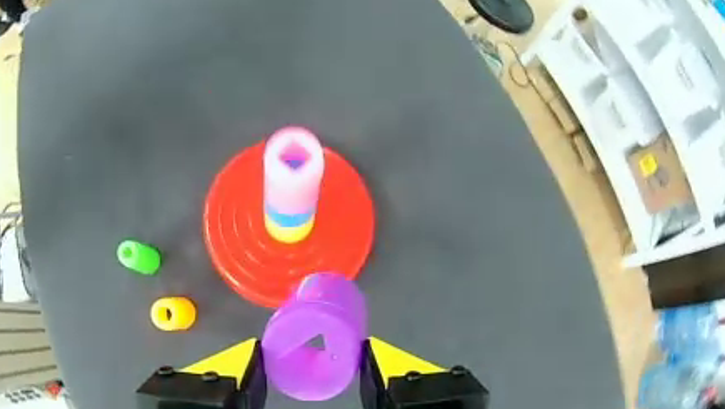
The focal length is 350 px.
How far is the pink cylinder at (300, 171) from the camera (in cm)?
21.1
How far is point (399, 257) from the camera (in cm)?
36.4
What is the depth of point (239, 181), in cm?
34.4
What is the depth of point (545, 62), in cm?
132.0
